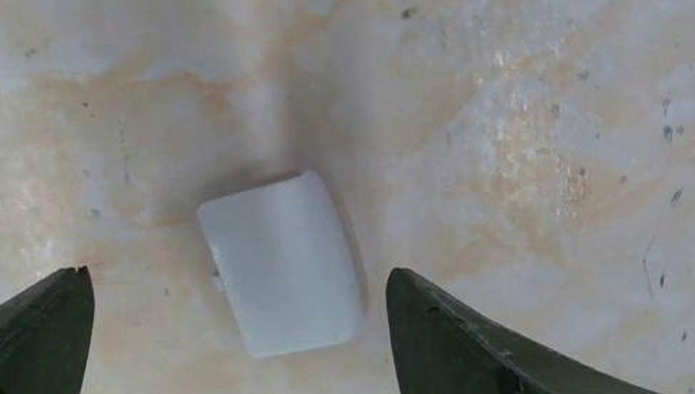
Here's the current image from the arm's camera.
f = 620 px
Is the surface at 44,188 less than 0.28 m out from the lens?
yes
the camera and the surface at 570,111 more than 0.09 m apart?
yes
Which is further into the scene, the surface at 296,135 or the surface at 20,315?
the surface at 296,135
